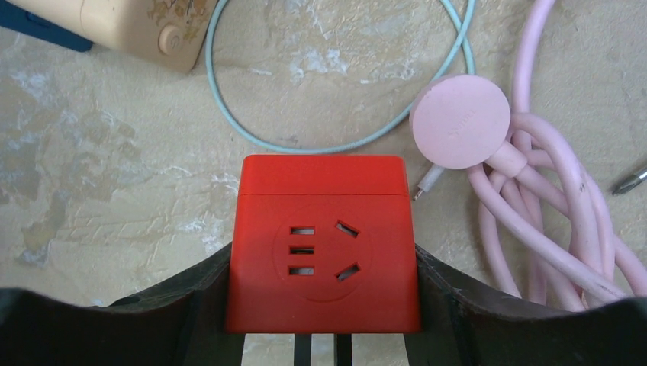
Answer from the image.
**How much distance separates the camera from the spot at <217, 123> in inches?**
6.9

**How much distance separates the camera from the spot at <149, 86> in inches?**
7.0

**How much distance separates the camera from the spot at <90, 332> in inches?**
1.8

